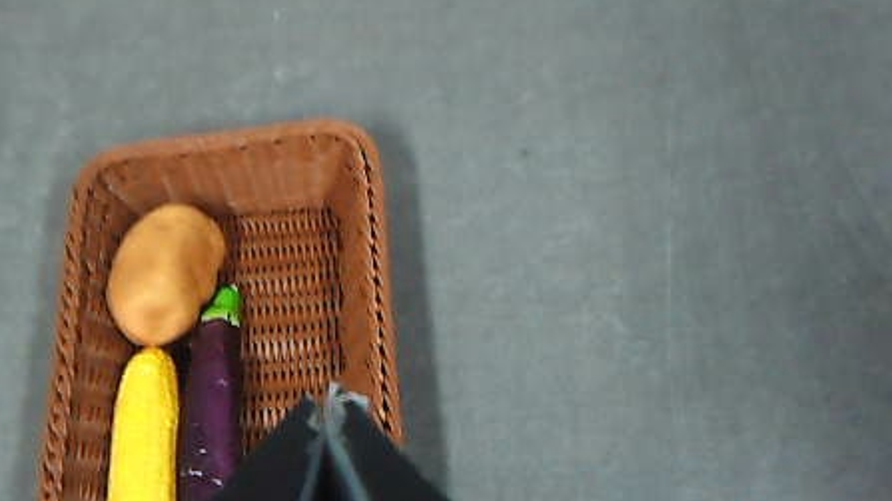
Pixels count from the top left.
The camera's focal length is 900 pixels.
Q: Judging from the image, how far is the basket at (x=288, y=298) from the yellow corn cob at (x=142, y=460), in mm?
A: They're about 139 millimetres apart.
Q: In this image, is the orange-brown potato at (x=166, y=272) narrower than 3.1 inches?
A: yep
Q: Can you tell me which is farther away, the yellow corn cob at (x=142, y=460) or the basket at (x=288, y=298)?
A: The basket is deeper.
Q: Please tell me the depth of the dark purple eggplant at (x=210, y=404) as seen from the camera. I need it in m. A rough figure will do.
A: Looks like 0.50 metres.
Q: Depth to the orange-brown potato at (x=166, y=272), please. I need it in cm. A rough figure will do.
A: Estimated at 52 centimetres.
